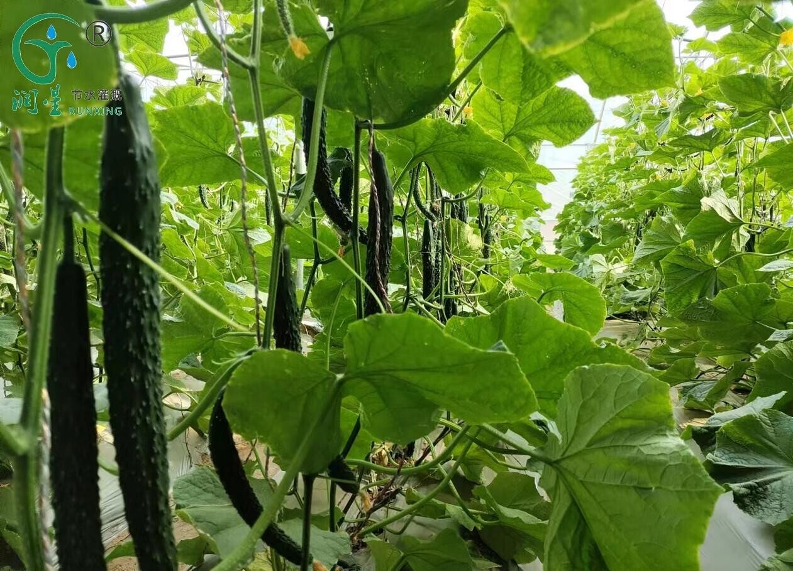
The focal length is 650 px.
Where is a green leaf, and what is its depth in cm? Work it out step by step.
Location: (623, 477)
Edges: (601, 365), (641, 568)
Apparent span = √((641 - 601)² + (568 - 365)²) = 207 px
Actual span ≈ 22.4 cm
Depth = focal length × actual span / apparent span = 650 × 22.4 / 207 = 70.3 cm
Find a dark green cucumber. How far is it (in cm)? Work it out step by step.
Location: (243, 485)
Edges: (212, 409), (295, 564)
Apparent span = √((295 - 212)² + (564 - 409)²) = 176 px
Actual span ≈ 17.8 cm
Depth = focal length × actual span / apparent span = 650 × 17.8 / 176 = 65.7 cm
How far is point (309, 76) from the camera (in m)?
0.79
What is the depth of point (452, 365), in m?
0.61
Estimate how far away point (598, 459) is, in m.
0.72
